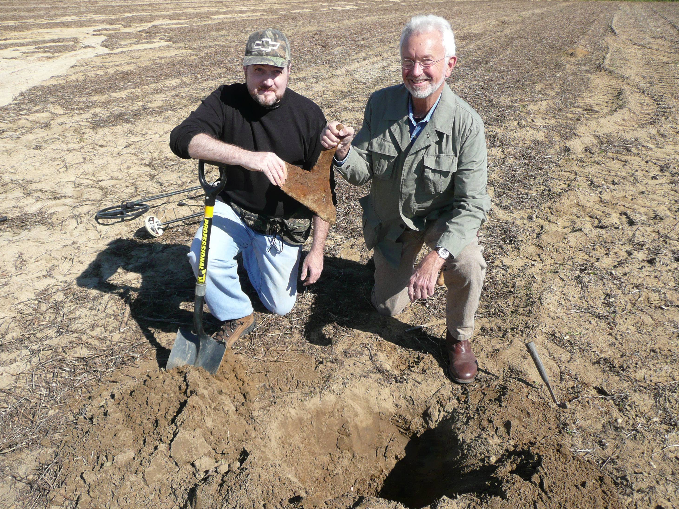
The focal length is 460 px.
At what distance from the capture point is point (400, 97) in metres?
2.79

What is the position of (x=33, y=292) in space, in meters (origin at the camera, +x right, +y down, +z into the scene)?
(-2.30, 0.28, 3.53)

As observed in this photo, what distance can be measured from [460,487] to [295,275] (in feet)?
5.53

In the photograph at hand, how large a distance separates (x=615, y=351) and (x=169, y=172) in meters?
4.68

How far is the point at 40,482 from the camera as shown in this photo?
2.29 metres

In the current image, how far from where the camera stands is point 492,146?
19.6 feet

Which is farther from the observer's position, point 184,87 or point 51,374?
point 184,87

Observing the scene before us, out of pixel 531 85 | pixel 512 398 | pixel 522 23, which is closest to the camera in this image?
pixel 512 398

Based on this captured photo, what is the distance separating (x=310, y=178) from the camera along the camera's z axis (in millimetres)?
2714

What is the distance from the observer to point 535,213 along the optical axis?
4539 millimetres

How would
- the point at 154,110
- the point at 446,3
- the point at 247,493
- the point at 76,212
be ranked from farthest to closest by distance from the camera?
the point at 446,3
the point at 154,110
the point at 76,212
the point at 247,493

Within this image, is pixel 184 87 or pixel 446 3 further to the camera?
pixel 446 3

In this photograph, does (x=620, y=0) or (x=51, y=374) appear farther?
(x=620, y=0)

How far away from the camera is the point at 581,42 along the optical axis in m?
13.0

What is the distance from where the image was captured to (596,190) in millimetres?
4928

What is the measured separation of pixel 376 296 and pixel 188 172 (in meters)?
3.07

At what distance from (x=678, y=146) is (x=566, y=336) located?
4.57m

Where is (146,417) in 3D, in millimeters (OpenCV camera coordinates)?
(-1019, 861, 2471)

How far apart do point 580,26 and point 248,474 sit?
1899 cm

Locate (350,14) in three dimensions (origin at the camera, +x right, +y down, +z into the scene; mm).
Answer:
(463, -9937, 19093)

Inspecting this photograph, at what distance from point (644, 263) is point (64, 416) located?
4299mm

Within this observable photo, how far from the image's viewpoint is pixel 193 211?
456cm

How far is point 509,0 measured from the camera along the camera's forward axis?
27.0 meters
